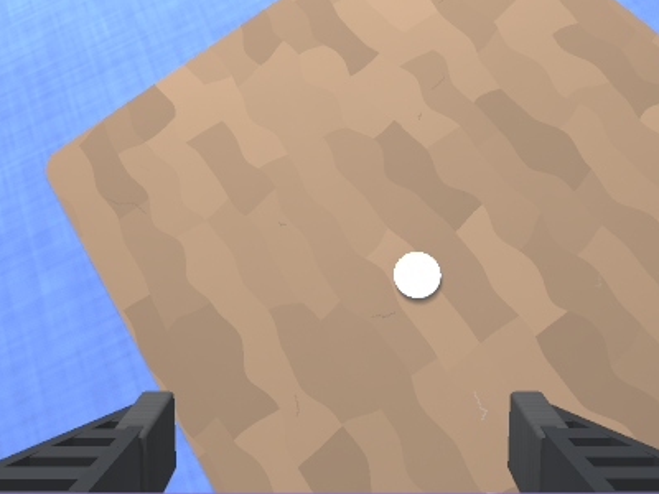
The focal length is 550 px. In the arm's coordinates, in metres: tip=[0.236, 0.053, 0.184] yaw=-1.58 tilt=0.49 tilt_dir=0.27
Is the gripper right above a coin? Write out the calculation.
Coin: pixel (417, 275)
Going straight down, the gripper lands at: (383, 416)
Gap right in the image ≈ 0.015 m
Gap up in the image ≈ 0.056 m
Image right, in the arm's axes = (cos(yaw), sin(yaw)) = (cos(-1.58), sin(-1.58)) = (-0.009, -1.000)
Image up, in the arm's axes = (-sin(yaw), cos(yaw)) = (1.000, -0.009)
Move = gap right * image right + gap up * image up = 0.015 * (-0.009, -1.000) + 0.056 * (1.000, -0.009) = (0.056, -0.016) m
New position = tip + move = (0.236, 0.053) + (0.056, -0.016) = (0.292, 0.037) m
Length of the move = sqrt(0.056^2 + (-0.016)^2) = 0.058 m
Lined up (within 0.02 m)? 0.058 >= 0.02, so no
